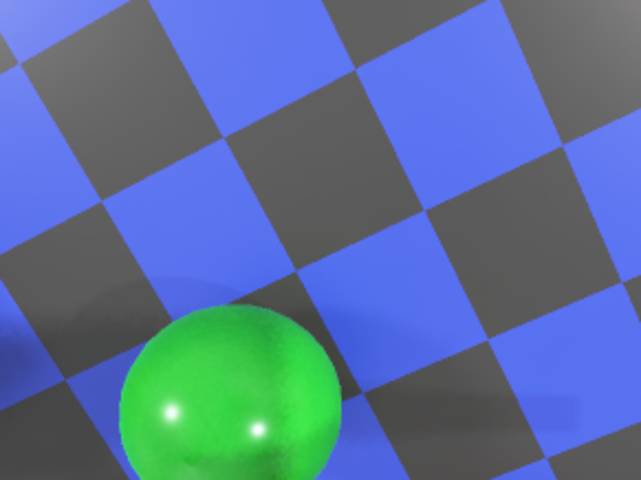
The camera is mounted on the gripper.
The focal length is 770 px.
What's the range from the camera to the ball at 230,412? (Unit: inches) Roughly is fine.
About 5 in.
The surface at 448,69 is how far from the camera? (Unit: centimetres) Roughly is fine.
14 cm, roughly.
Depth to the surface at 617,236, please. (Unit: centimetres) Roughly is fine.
Looks like 14 cm.
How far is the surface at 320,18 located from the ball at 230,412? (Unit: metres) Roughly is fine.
Straight line: 0.07 m.
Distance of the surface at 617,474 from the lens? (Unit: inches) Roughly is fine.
Maybe 6 in.
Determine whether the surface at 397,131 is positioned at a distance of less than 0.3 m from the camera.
Yes.
